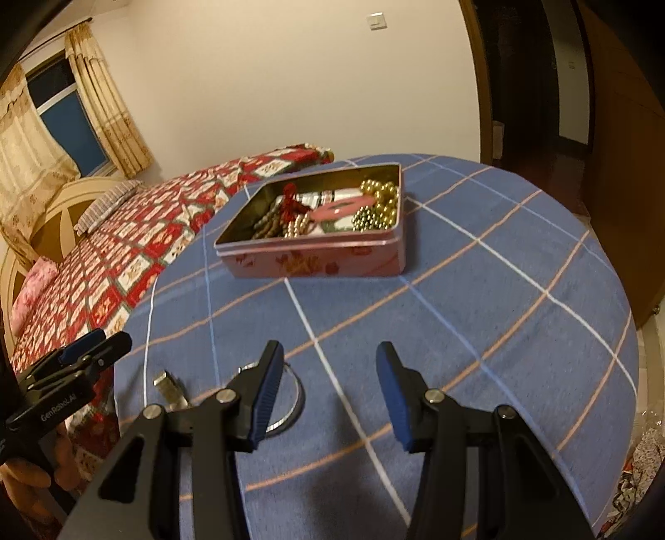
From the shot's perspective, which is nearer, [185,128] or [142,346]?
[142,346]

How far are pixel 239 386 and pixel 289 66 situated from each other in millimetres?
1676

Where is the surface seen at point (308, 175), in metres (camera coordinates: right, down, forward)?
(-0.023, -0.148, 0.327)

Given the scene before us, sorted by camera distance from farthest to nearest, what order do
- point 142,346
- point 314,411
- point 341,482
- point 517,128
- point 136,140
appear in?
point 517,128 → point 136,140 → point 142,346 → point 314,411 → point 341,482

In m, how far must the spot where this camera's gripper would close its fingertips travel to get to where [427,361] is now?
0.077

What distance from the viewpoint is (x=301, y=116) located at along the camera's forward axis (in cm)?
134.9

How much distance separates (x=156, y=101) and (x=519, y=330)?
109.52 inches

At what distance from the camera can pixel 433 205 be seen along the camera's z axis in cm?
27.7

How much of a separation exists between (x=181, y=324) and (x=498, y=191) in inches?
16.37

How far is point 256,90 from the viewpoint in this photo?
1283 mm

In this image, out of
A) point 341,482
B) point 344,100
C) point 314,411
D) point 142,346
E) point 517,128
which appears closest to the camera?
point 341,482

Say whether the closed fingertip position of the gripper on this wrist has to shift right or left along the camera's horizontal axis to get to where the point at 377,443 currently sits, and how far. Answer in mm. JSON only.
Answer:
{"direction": "right", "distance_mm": 31}

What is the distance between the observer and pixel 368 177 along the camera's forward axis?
30.9cm

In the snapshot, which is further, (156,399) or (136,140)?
(136,140)

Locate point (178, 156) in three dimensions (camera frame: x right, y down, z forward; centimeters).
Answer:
(-148.4, -127.8, 202.6)

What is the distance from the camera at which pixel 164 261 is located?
0.393 meters

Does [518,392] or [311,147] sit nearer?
[518,392]

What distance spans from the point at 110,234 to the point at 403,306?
3.937ft

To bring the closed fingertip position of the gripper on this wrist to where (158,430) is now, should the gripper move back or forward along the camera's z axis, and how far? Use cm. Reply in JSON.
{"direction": "back", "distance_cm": 7.5}

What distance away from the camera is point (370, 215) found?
0.822ft

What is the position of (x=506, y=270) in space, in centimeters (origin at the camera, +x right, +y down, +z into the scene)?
(16.1, -1.1, 18.4)

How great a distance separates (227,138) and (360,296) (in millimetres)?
2050

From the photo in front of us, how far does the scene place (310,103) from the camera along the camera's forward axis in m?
1.257

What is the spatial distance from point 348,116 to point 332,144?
0.767 feet

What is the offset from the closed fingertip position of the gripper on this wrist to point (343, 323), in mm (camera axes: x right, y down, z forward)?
(14, -4, 74)

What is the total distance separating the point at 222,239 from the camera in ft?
0.904

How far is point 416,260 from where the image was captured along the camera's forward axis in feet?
0.743
